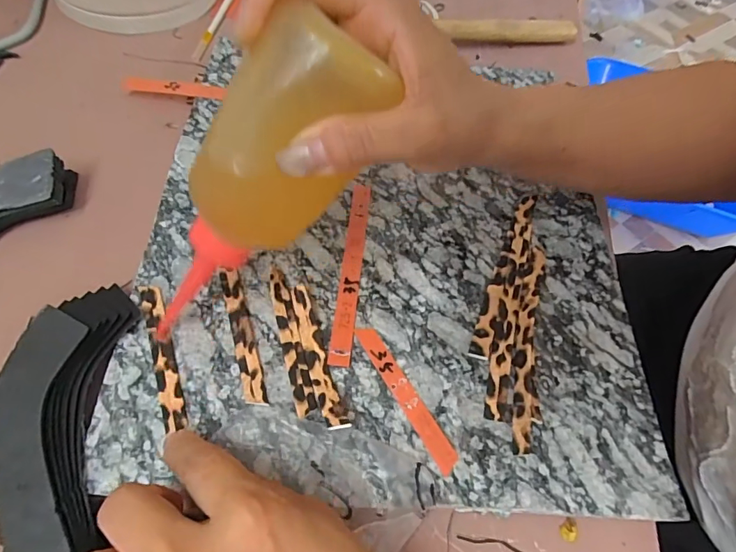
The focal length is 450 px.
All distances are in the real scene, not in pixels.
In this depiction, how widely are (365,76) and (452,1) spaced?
408 millimetres

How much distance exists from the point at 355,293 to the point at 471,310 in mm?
71

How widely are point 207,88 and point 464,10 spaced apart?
0.31 meters

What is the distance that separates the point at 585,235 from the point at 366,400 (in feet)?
0.64

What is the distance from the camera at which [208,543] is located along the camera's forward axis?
14.4 centimetres

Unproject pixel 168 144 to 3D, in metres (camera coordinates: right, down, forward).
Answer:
(-0.154, -0.101, 0.339)

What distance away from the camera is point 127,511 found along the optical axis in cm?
15.2

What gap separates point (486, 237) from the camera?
305 mm

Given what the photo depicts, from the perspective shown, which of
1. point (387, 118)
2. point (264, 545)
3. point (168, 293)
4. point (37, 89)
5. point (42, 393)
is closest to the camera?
point (264, 545)

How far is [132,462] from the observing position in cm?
20.9

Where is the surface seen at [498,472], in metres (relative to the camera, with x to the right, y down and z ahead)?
(0.066, 0.099, 0.229)

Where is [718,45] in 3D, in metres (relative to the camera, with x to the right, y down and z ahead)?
(1.341, -0.881, 1.771)

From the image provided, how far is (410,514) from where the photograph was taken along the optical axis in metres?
0.21

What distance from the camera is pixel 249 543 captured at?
14.4 cm

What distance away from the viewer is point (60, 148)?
1.104 ft

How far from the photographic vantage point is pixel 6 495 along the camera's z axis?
193 millimetres

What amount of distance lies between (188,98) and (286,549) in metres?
0.32

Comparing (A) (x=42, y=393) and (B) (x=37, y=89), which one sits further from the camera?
(B) (x=37, y=89)

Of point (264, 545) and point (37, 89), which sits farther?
point (37, 89)

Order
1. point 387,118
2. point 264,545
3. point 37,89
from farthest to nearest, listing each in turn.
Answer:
point 37,89
point 387,118
point 264,545

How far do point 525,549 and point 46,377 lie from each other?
253mm

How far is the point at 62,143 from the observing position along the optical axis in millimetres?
337

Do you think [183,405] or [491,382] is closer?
[183,405]
